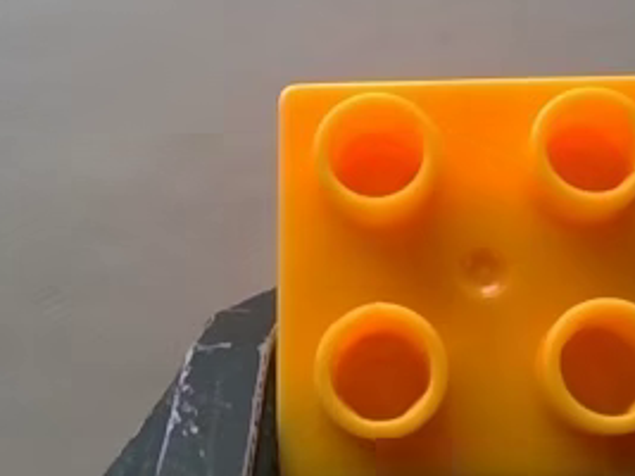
the spot at pixel 543,348 distance to camera: 0.07 metres
the spot at pixel 391,420–the spot at pixel 514,177 distance: 0.02 metres
the spot at pixel 343,253 depth value: 0.08 metres
range to the spot at pixel 564,86: 0.08 metres
